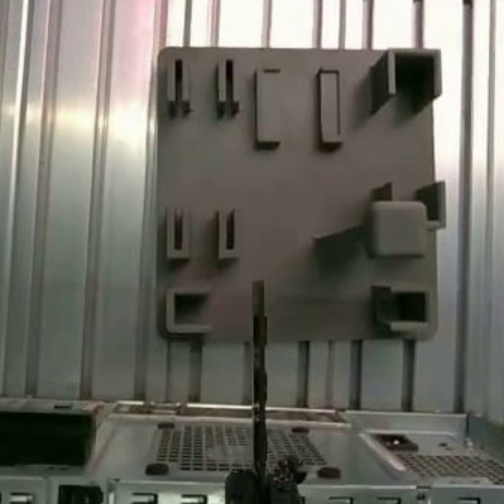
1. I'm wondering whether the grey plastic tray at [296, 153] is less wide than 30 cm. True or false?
True.
